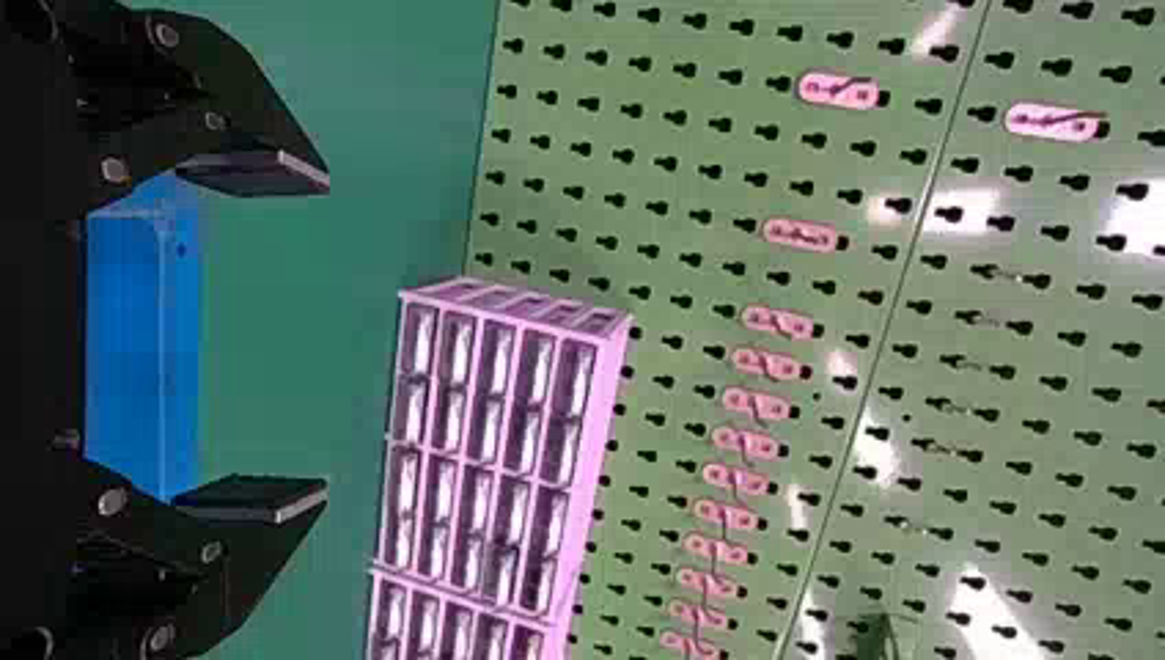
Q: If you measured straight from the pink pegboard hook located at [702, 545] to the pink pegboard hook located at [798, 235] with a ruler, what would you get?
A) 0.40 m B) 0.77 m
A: A
